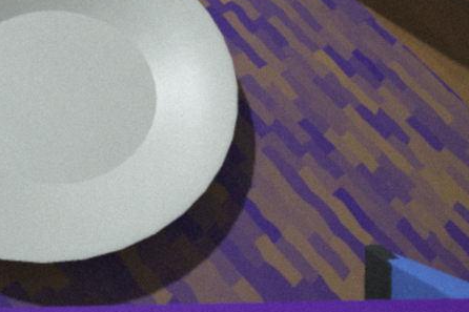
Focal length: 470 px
The fingertips would draw even with the plate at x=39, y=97 after a forward move of 11.5 cm.
Relative to the gripper's fingertips, the point at x=32, y=16 is positioned 7.9 cm to the left, 9.5 cm up and 13.9 cm forward.
The horizontal and vertical correction to target the plate is 7.0 cm to the left and 5.0 cm up.
